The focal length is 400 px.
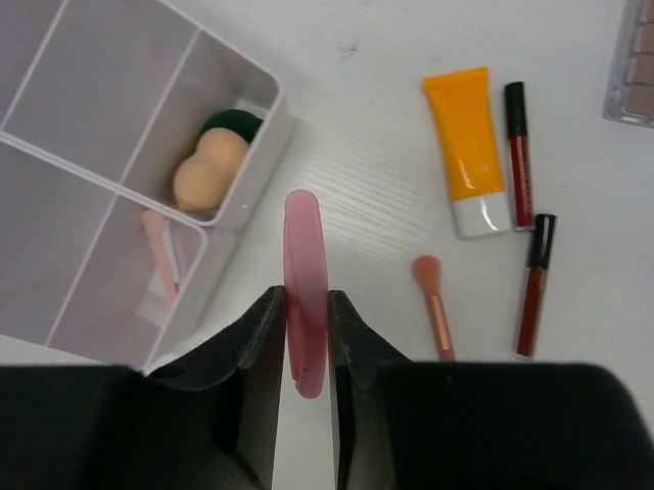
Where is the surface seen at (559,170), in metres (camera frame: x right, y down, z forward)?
(0.168, -0.057, 0.281)

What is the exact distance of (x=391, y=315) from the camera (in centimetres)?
28.8

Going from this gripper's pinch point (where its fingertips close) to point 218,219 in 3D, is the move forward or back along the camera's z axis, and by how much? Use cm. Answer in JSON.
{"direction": "forward", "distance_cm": 7.3}

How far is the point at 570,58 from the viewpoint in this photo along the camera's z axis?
0.915ft

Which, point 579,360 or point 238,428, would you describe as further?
point 579,360

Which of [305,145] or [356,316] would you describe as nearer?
[356,316]

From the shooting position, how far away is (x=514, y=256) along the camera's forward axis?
0.930 feet

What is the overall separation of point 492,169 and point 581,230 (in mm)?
82

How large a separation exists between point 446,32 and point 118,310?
300mm

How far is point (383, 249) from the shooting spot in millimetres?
288

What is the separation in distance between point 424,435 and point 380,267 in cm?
26.0

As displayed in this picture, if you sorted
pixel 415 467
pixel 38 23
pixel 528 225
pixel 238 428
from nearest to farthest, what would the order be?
pixel 415 467 → pixel 238 428 → pixel 38 23 → pixel 528 225

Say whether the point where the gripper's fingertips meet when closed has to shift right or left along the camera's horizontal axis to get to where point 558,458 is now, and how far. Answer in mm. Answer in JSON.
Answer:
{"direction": "right", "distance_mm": 23}

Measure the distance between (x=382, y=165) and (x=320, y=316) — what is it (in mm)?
170

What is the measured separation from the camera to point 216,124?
0.822 feet

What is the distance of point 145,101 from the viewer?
272 millimetres

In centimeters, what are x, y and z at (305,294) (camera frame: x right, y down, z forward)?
(-0.6, 1.6, 14.6)

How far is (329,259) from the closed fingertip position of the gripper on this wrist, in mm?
141

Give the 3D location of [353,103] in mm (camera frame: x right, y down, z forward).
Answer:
(22, -106, 287)

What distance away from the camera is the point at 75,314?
0.22 metres

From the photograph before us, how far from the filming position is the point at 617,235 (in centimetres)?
28.0

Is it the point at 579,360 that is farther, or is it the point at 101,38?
the point at 579,360

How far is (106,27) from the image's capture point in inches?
8.22

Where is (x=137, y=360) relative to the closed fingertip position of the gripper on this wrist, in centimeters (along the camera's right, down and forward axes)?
(-10.4, 4.8, 8.5)

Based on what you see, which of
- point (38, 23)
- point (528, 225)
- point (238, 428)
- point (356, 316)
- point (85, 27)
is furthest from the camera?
point (528, 225)

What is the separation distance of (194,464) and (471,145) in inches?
10.47
